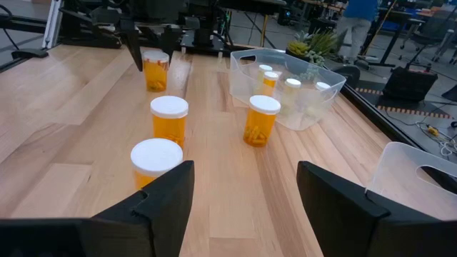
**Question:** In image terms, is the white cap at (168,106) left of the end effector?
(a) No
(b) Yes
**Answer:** b

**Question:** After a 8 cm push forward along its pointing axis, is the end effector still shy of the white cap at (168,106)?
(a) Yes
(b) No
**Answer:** a

